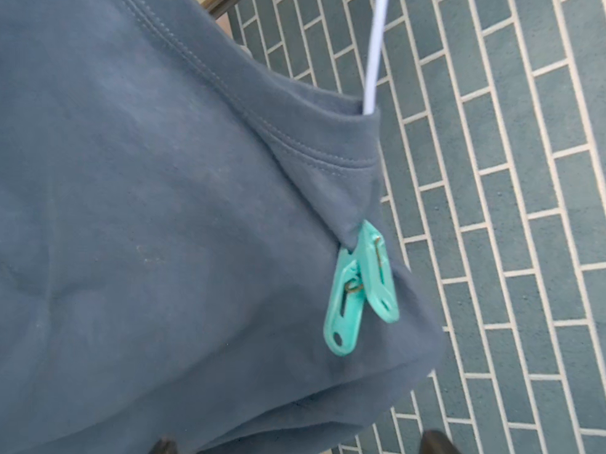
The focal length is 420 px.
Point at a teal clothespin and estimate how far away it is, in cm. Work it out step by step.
Pixel: (364, 283)
Endpoints: (333, 284), (395, 296)
Apparent size = sqrt((395 - 333)**2 + (296 - 284)**2) = 63 px
Actual size ~ 2.3 cm
Distance = focal length * actual size / apparent size = 420 * 2.3 / 63 = 15.3 cm
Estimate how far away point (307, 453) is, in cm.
19.6
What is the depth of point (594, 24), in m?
0.444
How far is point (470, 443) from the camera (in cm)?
58.8
